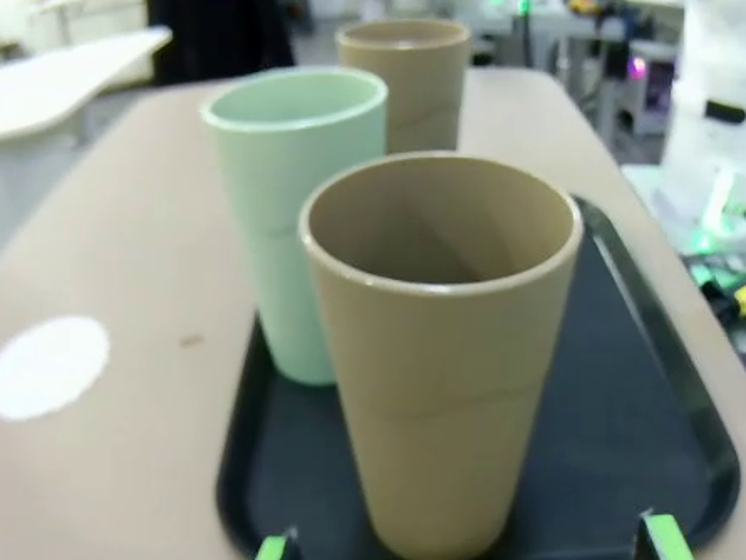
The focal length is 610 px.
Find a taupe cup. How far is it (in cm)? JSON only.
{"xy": [443, 252], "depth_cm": 23.1}
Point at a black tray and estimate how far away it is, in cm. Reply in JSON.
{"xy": [629, 440], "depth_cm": 31.3}
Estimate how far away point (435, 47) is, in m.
0.341
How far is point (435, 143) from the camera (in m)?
0.388
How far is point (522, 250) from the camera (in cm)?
21.6
